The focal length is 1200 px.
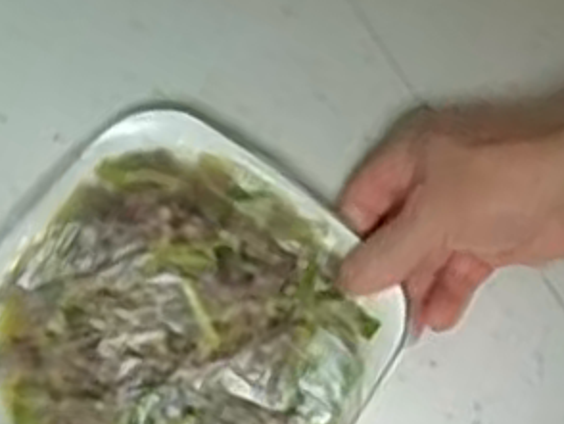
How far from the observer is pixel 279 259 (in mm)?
577

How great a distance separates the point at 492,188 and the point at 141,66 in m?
0.223

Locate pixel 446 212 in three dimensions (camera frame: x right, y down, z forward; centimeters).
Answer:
(7.3, 0.0, 52.6)

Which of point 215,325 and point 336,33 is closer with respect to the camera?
point 215,325

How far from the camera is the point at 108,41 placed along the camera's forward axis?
0.653m

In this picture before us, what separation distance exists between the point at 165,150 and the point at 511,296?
7.41 inches

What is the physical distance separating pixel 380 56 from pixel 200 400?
0.215 m

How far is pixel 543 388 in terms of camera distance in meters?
0.590

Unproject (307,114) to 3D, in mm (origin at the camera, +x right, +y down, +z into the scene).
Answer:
(14, -52, 637)

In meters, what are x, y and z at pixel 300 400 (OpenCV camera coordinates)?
(0.008, 0.086, 0.551)

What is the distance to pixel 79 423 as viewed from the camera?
22.00 inches

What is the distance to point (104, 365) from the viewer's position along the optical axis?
54.9 centimetres

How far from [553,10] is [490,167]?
174 millimetres

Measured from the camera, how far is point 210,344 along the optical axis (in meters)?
0.558

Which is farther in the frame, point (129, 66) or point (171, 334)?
point (129, 66)

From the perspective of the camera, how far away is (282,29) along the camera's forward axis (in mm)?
651

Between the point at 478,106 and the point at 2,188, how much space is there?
254 mm

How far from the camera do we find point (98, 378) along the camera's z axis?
1.798ft

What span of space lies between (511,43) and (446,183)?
0.150m

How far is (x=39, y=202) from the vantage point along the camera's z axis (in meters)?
0.589
